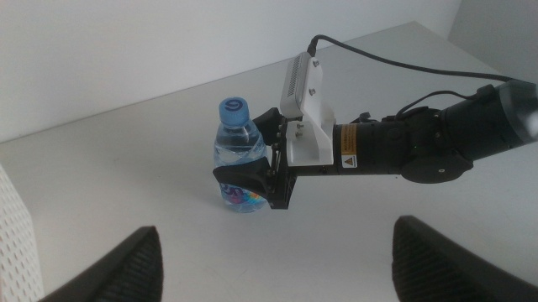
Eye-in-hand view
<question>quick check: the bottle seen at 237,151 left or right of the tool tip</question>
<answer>left</answer>
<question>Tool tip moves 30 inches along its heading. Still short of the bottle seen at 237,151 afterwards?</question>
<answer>no</answer>
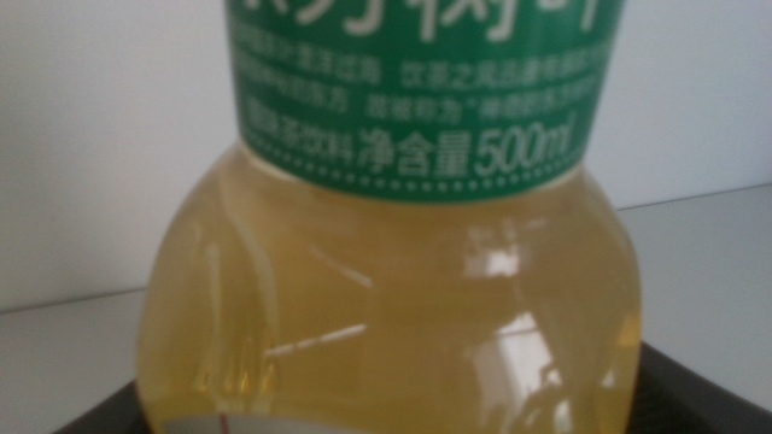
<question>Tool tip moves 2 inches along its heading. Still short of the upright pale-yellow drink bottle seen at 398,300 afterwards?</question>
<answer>yes</answer>
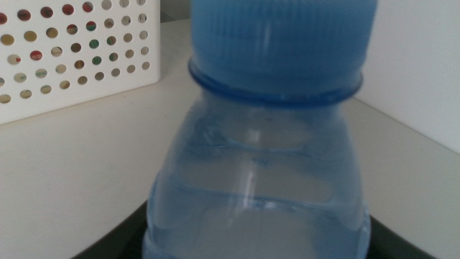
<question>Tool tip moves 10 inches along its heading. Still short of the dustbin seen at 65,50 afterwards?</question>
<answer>no</answer>
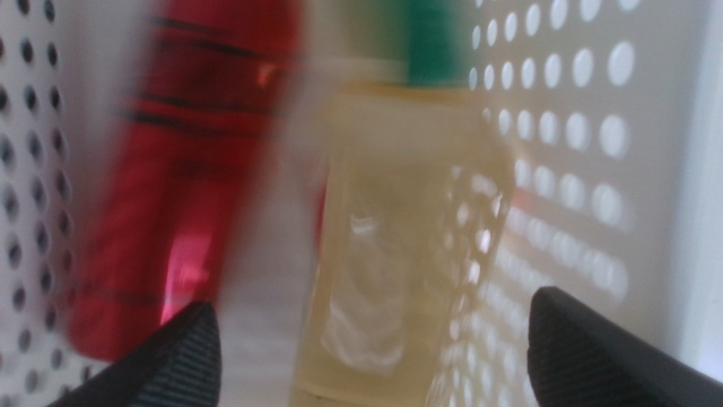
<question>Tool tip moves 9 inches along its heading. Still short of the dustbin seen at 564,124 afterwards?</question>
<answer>no</answer>
